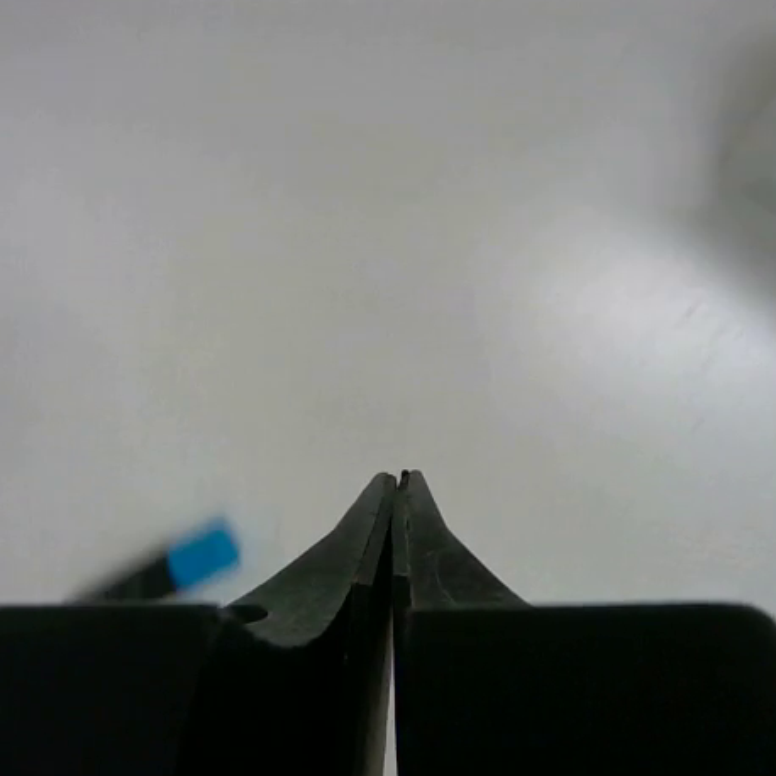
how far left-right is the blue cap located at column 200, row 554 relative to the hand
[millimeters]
110 mm to the left.

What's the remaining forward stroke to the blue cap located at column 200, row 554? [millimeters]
81 mm.

